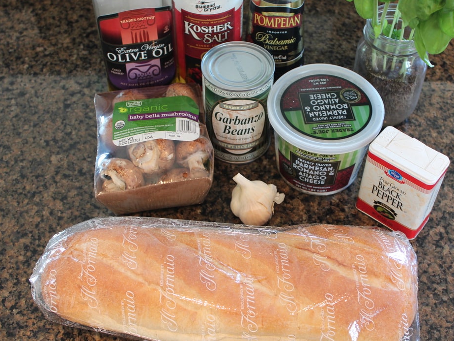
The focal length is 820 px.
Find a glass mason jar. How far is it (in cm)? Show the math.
Location: (391, 69)
Edge pixels: (379, 7), (406, 118)
Size in the image = √((406 − 379)² + (118 − 7)²) = 114 px
Real size ≈ 12.5 cm
Depth = focal length × real size / size in the image = 820 × 12.5 / 114 = 89.9 cm
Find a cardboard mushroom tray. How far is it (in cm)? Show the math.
Location: (151, 149)
Edge pixels: (143, 210), (159, 86)
Size in the image = √((159 − 143)² + (210 − 86)²) = 125 px
Real size ≈ 12.8 cm
Depth = focal length × real size / size in the image = 820 × 12.8 / 125 = 84.0 cm
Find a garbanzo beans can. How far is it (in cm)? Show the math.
Location: (237, 100)
Edge pixels: (236, 42), (239, 163)
Size in the image = √((239 − 236)² + (163 − 42)²) = 121 px
Real size ≈ 12.5 cm
Depth = focal length × real size / size in the image = 820 × 12.5 / 121 = 84.7 cm
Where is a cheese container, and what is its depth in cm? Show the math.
Location: (323, 126)
Edge pixels: (313, 193), (330, 65)
Size in the image = √((330 − 313)² + (193 − 65)²) = 129 px
Real size ≈ 13.4 cm
Depth = focal length × real size / size in the image = 820 × 13.4 / 129 = 85.2 cm
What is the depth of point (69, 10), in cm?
105.2
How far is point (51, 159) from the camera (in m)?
0.90
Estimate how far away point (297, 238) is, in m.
0.79
